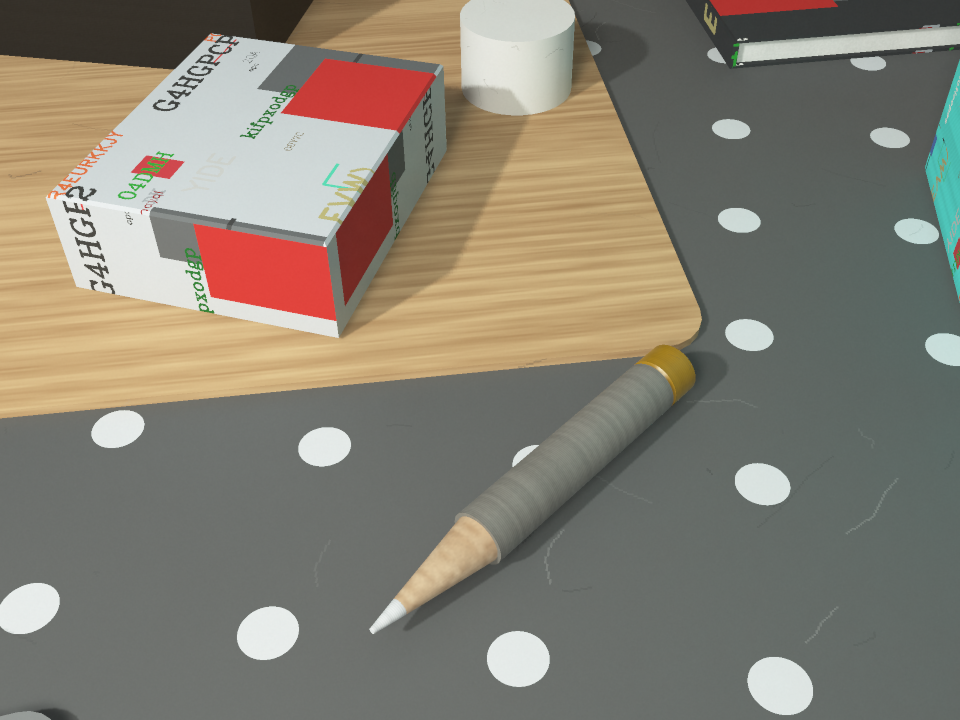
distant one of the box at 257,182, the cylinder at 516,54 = the cylinder
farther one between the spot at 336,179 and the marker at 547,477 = the spot at 336,179
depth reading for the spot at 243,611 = 20.5 cm
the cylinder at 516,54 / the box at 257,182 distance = 10.1 cm
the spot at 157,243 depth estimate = 25.2 cm
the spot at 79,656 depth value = 19.8 cm
